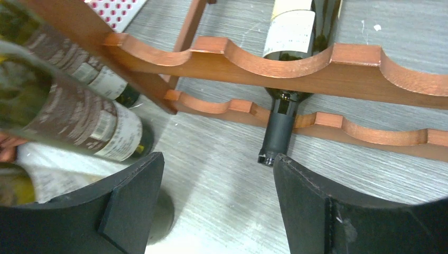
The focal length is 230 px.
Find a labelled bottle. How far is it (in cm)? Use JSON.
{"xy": [55, 113], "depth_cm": 19.1}
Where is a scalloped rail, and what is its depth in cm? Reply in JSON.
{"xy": [422, 143], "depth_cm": 20.2}
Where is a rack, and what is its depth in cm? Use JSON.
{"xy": [355, 72], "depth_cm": 13.3}
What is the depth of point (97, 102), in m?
0.231
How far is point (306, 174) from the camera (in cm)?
10.2
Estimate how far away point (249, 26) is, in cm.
34.8
